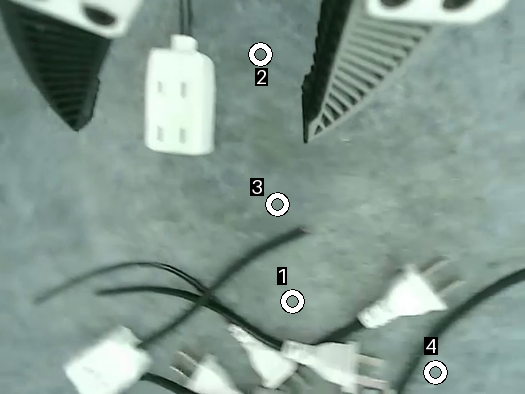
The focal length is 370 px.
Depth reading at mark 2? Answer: 7.4 in.
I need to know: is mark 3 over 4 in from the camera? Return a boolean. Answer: True
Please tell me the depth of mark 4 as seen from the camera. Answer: 7.8 in.
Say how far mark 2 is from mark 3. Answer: 3.1 in.
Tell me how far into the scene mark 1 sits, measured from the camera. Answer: 8.3 in.
